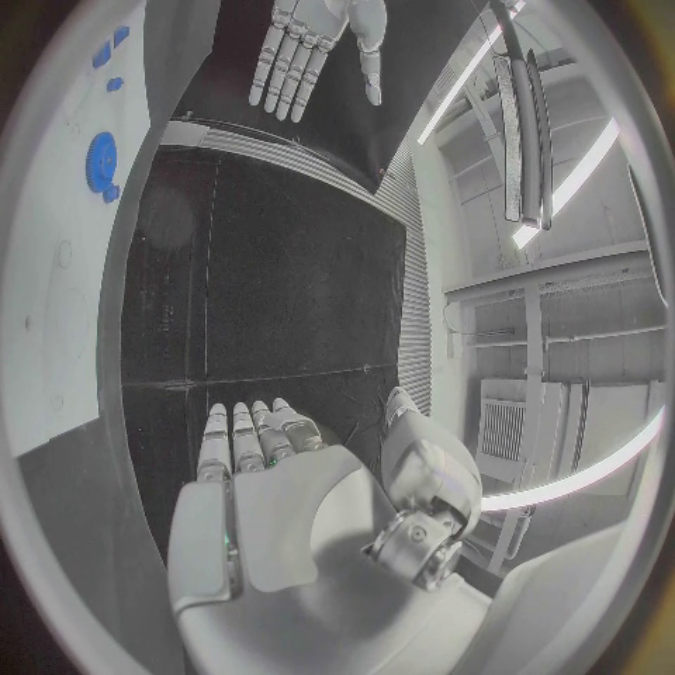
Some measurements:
Would pixel (288, 273) be farther from the viewpoint than pixel (378, 217)? Reply YES or NO. Answer: NO
What distance separates pixel (338, 411) from the camera? Answer: Somewhere near 90.7 centimeters.
Of pixel (395, 380) and pixel (260, 253), which lies nearer to the camera? Answer: That's pixel (260, 253).
how far is pixel (288, 273) from pixel (395, 380) in real life Answer: They're about 78.9 centimeters apart.
